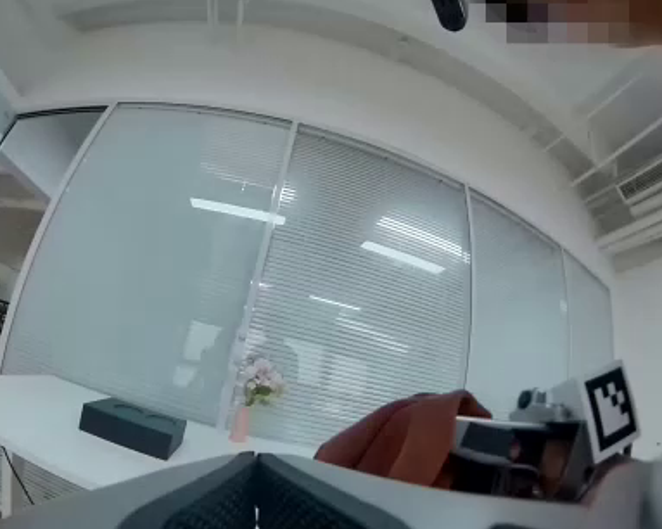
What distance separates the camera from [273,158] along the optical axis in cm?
134.9

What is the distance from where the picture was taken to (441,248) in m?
1.50

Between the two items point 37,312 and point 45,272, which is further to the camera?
point 45,272

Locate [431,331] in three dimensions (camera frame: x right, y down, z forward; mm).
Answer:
(508, 312, 1293)

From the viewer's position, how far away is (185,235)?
1058 millimetres

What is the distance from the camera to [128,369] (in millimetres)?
783

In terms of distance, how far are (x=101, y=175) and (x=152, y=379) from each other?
1100 mm

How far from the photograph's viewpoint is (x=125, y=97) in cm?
122.9

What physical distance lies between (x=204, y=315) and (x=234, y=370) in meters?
0.26

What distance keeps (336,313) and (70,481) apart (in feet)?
3.52

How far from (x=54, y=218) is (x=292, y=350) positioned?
137.9cm

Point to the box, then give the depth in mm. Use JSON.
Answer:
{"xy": [133, 427], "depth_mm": 396}

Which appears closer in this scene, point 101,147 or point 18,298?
point 18,298

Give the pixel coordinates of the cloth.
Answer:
(401, 438)

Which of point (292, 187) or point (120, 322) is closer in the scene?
point (120, 322)

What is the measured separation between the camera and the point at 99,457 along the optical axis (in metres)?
0.29

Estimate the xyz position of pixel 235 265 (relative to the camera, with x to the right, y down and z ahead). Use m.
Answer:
(-0.405, -0.006, 1.084)

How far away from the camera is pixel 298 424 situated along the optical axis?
0.94m

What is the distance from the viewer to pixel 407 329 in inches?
49.20
